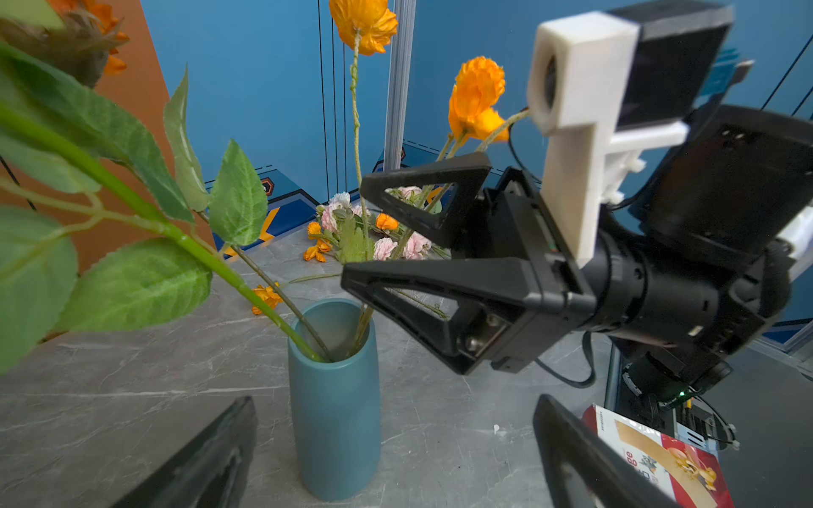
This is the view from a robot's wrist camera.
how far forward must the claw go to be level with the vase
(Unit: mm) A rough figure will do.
90 millimeters.

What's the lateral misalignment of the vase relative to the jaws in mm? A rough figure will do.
Left 46 millimeters.

